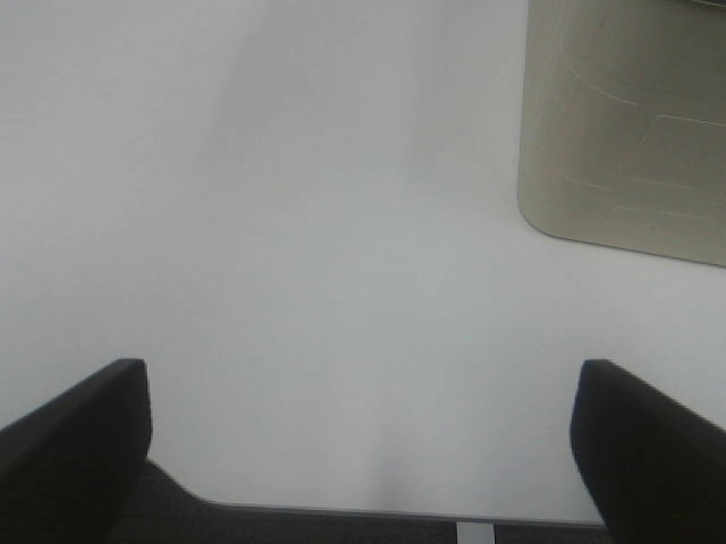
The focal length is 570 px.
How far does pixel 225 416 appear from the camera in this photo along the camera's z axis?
33.3 cm

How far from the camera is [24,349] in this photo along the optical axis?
349 millimetres

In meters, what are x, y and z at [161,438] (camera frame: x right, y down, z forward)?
(-0.115, 0.106, 0.325)

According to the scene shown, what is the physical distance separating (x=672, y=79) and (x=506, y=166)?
7.18 inches

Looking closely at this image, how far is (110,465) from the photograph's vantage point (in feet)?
0.328

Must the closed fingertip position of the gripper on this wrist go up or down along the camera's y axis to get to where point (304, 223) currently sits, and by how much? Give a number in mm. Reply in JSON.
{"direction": "up", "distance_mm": 52}

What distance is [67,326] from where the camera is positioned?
359 mm

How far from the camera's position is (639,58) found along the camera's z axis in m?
0.263

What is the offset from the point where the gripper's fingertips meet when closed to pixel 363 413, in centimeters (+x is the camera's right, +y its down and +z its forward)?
(0.0, 6.4, 21.8)

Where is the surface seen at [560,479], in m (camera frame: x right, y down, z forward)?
(0.111, 0.128, 0.323)

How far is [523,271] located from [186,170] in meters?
0.260

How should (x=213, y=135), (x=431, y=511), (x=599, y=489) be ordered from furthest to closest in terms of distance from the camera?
(x=213, y=135) → (x=431, y=511) → (x=599, y=489)

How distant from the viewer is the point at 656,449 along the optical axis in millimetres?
90

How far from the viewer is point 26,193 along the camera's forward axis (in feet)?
1.361

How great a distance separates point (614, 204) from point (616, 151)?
2.06 inches

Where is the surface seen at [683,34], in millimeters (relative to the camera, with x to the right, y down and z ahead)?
(138, -94, 248)

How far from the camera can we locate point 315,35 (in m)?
0.523

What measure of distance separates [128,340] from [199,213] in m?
0.104

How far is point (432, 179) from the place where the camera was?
1.438 feet

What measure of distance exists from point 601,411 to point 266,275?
30.0 cm

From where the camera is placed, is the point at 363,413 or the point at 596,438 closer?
the point at 596,438

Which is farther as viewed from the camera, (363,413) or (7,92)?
(7,92)

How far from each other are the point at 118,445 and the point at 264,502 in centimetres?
23.1

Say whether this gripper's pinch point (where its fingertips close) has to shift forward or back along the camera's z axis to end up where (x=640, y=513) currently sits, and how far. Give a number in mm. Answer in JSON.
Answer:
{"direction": "back", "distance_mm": 25}

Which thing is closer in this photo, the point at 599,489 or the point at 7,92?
the point at 599,489

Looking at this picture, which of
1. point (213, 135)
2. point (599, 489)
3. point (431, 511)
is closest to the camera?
point (599, 489)

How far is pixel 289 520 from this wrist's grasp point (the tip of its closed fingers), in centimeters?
21.8
